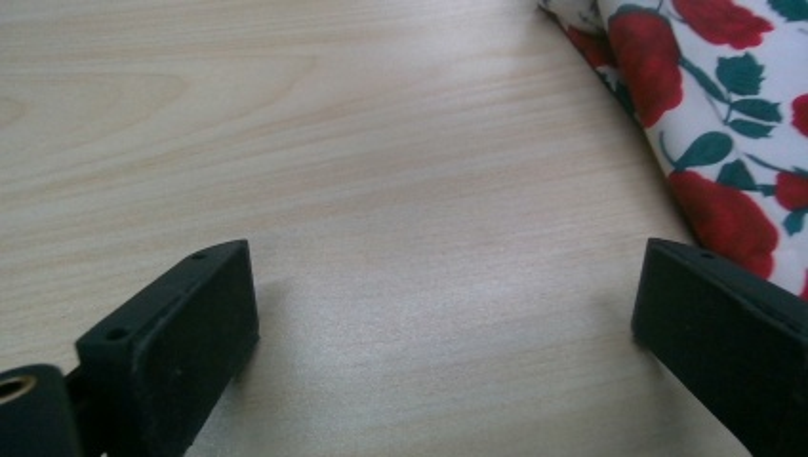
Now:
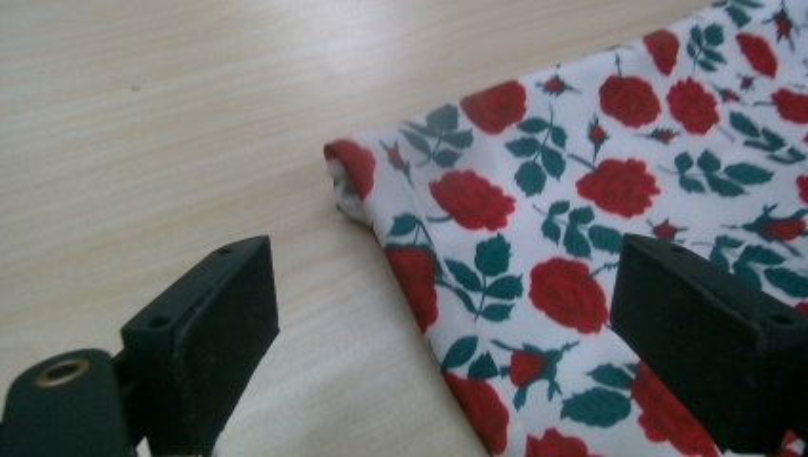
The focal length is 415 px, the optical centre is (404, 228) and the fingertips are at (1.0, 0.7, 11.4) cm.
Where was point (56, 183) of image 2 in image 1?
out of view
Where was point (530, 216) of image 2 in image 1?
[796, 40]
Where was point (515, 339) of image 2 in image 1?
[780, 160]
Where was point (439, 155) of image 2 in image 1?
out of view
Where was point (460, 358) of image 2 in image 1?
[707, 156]
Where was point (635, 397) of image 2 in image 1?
out of view
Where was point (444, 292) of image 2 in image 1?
[690, 79]
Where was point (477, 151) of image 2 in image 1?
out of view
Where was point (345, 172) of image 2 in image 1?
out of view
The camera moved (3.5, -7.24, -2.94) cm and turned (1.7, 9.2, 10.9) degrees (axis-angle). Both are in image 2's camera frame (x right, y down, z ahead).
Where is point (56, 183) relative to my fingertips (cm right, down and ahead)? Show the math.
Same point in image 1: out of view, so can't triangulate
Depth by eye ~ 18.6 cm
Right of the camera ~ -15.8 cm
Down from the camera ~ -2.1 cm
From the fingertips = (right, down, depth) - fingertips = (-15.8, -2.1, 18.6) - (1.0, 0.7, 11.4) = (-16.8, -2.8, 7.2) cm
Would the fingertips close on that exact spot? no
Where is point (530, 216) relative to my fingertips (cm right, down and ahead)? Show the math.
Same point in image 1: (796, 40)
Lens distortion: small
Corrected for the turn = (796, 40) rotated by (-1.7, -9.2, -10.9) degrees = (648, 20)
Disparity in y = 20 - 216 = -196 px
Pixels from centre = 20 - 228 = -208 px
Depth = (focal length * move down - pixels from centre * move ahead) / disparity = (415 * (-7.24) - (-208) * (-2.94)) / (-196) = (-3004.6 - 611.52) / (-196) = -3616.12 / (-196) = 18.4 cm
Right of the camera = (x - centre x) * depth / focal length = (530 - 404) * 18.4 / 415 = 5.6 cm
Down from the camera = (y - centre y) * depth / focal length = (216 - 228) * 18.4 / 415 = -0.5 cm
From the fingertips = (right, down, depth) - fingertips = (5.6, -0.5, 18.4) - (1.0, 0.7, 11.4) = (4.6, -1.2, 7.0) cm
Would the fingertips close on that exact spot? no
